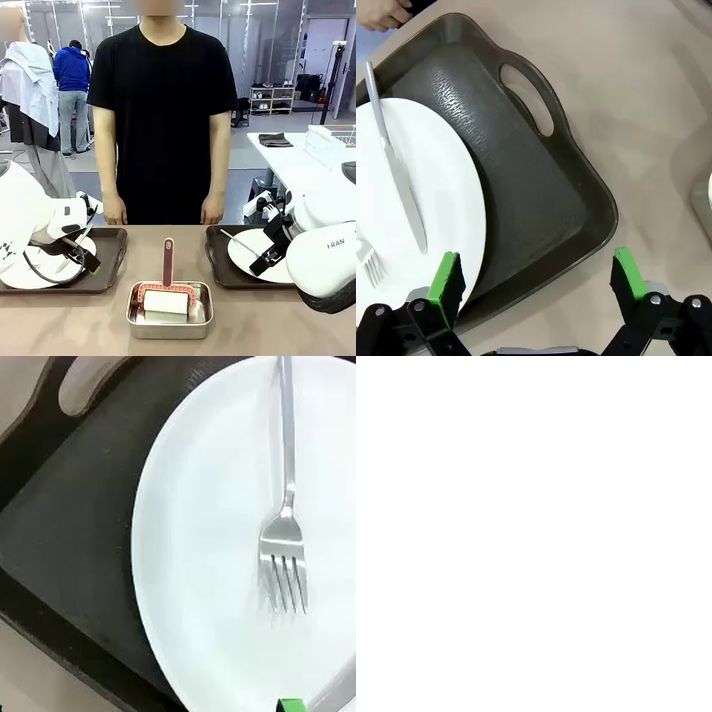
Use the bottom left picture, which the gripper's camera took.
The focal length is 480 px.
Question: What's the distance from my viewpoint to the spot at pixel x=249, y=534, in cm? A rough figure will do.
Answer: 27 cm

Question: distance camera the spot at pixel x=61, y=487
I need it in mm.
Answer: 249 mm

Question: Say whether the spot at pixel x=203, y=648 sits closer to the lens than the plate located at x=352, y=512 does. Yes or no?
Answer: yes

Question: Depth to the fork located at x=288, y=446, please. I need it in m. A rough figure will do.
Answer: 0.27 m

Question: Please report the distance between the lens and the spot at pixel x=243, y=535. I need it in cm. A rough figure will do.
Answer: 27 cm

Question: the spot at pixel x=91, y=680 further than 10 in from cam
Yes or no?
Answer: no

